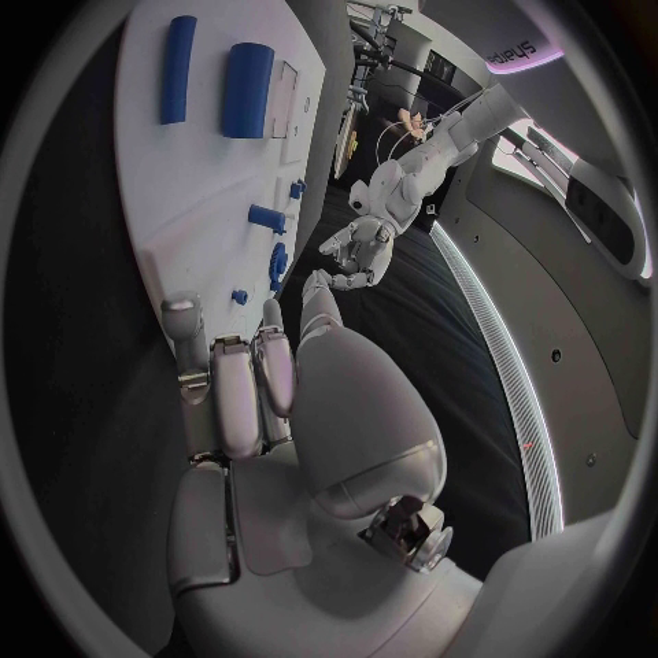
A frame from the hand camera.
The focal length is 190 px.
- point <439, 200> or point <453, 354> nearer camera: Point <453, 354>
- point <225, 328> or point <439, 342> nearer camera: Point <225, 328>
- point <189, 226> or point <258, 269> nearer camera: Point <189, 226>
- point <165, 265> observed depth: 8.4 centimetres
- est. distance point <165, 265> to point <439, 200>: 433.3 centimetres
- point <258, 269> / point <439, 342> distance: 123.9 centimetres
